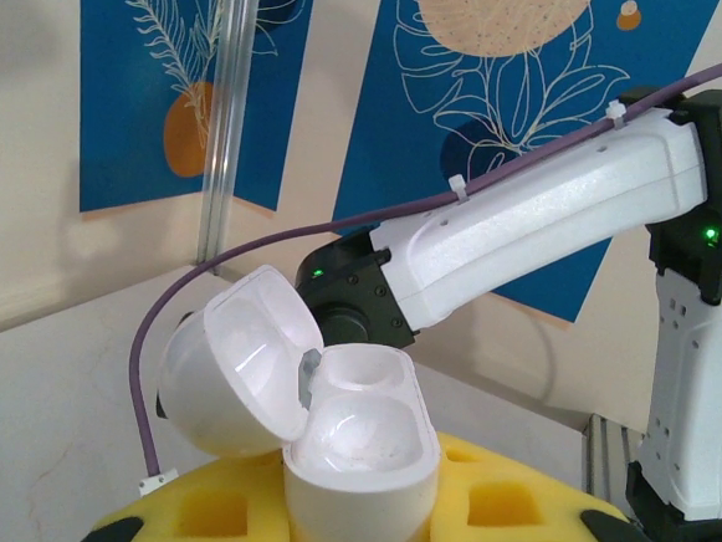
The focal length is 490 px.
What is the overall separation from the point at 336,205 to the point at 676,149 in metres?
0.62

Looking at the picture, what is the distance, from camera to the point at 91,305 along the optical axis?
0.70m

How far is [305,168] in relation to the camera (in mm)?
844

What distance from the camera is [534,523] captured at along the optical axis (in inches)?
2.54

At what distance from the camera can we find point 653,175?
0.26m

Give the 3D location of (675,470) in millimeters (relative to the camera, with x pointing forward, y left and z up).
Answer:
(365, -237, -150)

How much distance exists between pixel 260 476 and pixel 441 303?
0.22m

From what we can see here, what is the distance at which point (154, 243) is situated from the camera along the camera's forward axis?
83.0 cm

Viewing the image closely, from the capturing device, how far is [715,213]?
0.886 ft

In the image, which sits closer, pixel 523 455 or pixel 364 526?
pixel 364 526

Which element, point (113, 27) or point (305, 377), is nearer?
point (305, 377)

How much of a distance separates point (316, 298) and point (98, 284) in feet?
2.02

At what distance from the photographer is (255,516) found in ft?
0.20

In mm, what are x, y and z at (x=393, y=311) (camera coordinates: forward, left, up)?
(275, -18, -23)

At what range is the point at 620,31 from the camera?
2.025 feet

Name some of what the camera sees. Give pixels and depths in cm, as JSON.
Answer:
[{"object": "open white charging case", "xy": [361, 455], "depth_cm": 6.2}]

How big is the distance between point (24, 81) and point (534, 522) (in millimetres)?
683

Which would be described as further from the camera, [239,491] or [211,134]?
[211,134]
